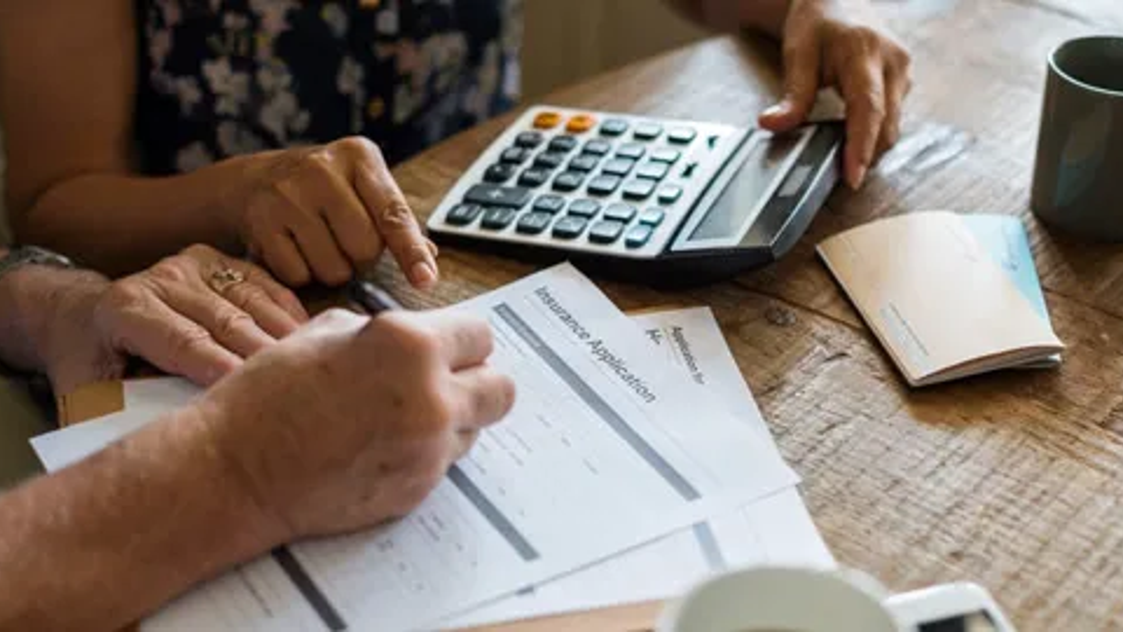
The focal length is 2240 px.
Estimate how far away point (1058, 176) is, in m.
1.053
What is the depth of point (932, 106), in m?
1.179
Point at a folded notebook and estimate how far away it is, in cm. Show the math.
Position in the image: (946, 293)
Edge pixels: (822, 242), (1063, 345)
Size in pixels = √((1063 − 822)² + (345 − 242)²) = 262 px
Actual size ≈ 11.8 cm
Distance from the camera = focal length × actual size / size in pixels = 2240 × 11.8 / 262 = 100.9 cm
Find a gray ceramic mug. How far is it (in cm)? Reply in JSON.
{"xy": [1110, 136], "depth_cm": 102.5}
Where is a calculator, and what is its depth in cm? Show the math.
Position in the image: (639, 195)
Edge pixels: (443, 200), (836, 181)
Size in pixels = √((836 − 443)² + (200 − 181)²) = 393 px
Actual size ≈ 18.6 cm
Distance from the camera = focal length × actual size / size in pixels = 2240 × 18.6 / 393 = 106.0 cm
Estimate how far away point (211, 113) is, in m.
1.253
